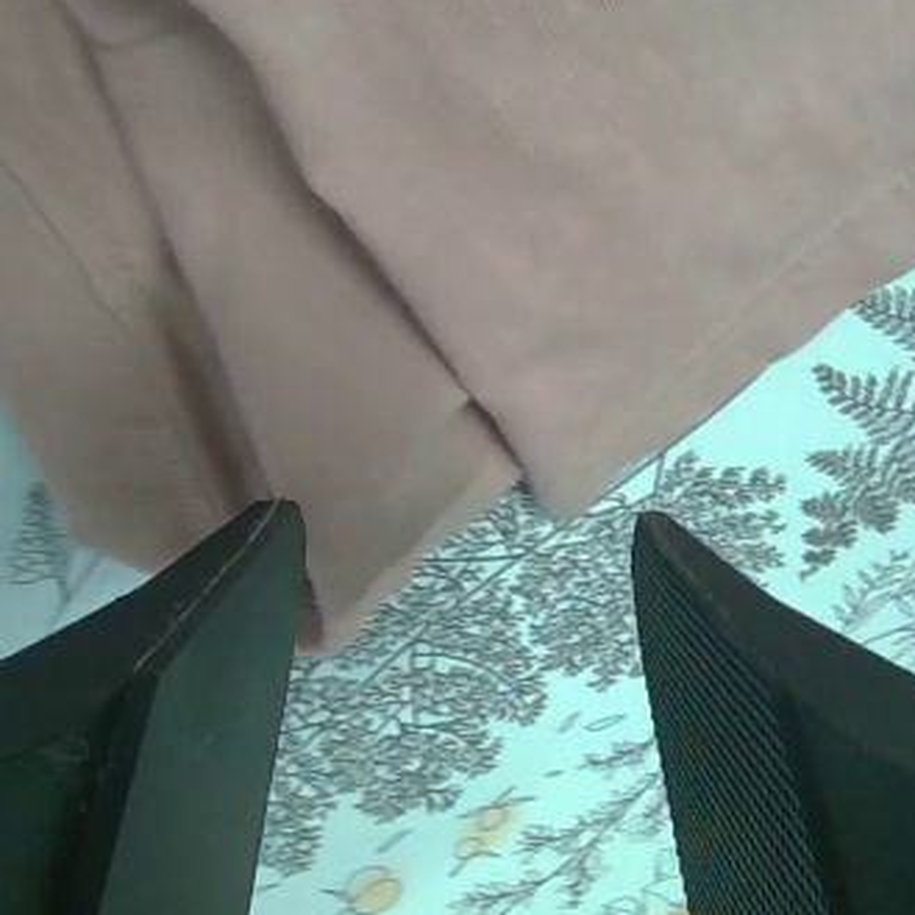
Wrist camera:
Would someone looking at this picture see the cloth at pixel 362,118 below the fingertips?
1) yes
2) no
2
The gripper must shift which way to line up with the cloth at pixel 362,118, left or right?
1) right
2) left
2
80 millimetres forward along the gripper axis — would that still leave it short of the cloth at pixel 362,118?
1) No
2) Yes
1
